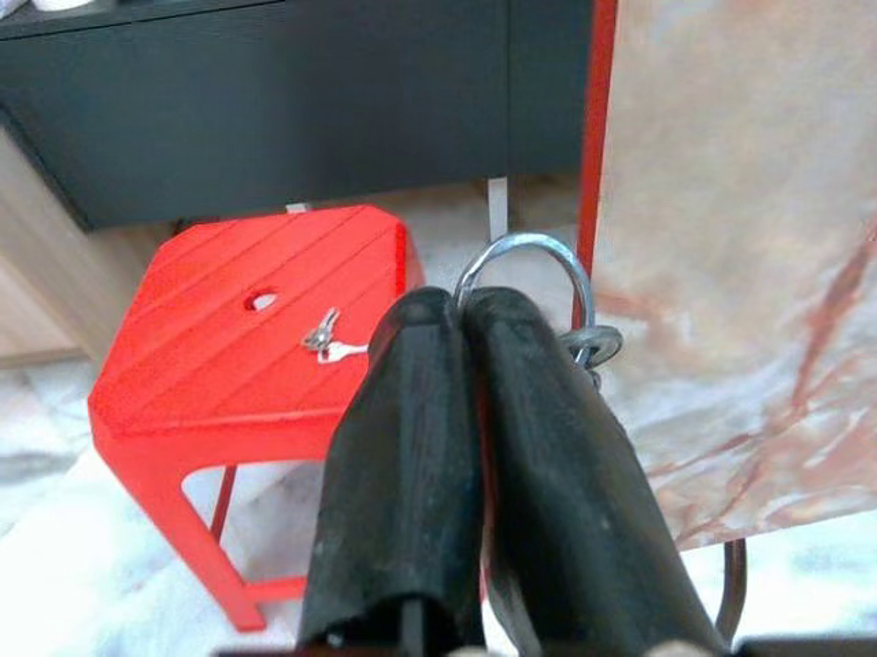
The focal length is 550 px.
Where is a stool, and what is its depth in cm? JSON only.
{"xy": [208, 383], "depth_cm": 48.3}
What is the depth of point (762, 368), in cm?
28.1
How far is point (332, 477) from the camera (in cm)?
6.5
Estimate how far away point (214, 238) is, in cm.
65.2
